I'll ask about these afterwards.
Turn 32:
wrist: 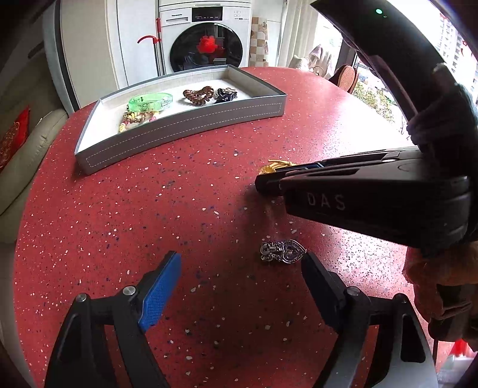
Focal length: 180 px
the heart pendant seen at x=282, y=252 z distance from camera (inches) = 5.1
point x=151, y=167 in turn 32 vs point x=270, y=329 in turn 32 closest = point x=270, y=329 in turn 32
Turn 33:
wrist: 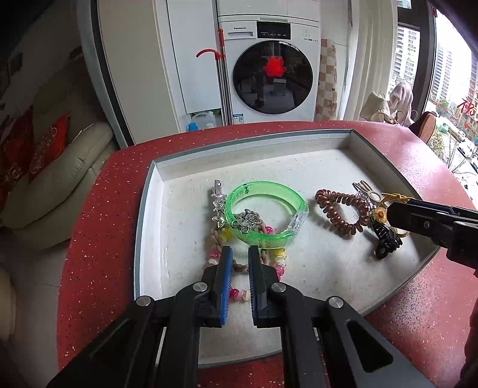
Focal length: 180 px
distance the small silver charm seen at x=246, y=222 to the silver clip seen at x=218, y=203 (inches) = 1.6
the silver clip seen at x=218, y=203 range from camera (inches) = 7.0
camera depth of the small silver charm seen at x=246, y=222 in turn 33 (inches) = 5.9
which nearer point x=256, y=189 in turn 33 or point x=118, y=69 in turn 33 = point x=256, y=189 in turn 33
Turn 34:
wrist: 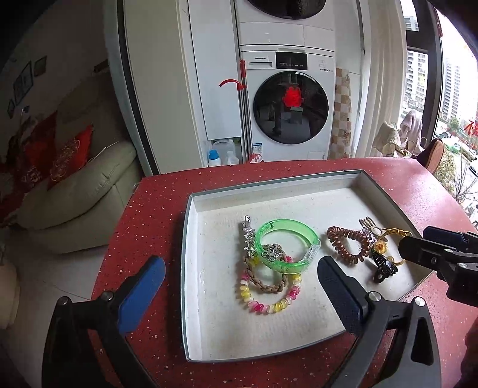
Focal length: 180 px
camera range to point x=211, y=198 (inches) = 10.4
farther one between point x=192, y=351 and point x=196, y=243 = point x=196, y=243
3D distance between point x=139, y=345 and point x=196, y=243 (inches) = 5.9
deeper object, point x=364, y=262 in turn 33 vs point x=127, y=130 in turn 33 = point x=127, y=130 in turn 33
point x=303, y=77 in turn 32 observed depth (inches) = 16.6
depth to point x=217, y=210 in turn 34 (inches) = 10.8
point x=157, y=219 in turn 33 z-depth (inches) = 7.1
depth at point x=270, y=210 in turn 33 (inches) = 7.2
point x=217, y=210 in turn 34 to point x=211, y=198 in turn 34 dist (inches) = 0.9
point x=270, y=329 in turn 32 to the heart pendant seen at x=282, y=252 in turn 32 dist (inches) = 2.3
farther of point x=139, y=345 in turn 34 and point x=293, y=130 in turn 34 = point x=293, y=130 in turn 34
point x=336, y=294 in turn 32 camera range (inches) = 2.6
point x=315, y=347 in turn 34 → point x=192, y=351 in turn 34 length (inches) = 4.4
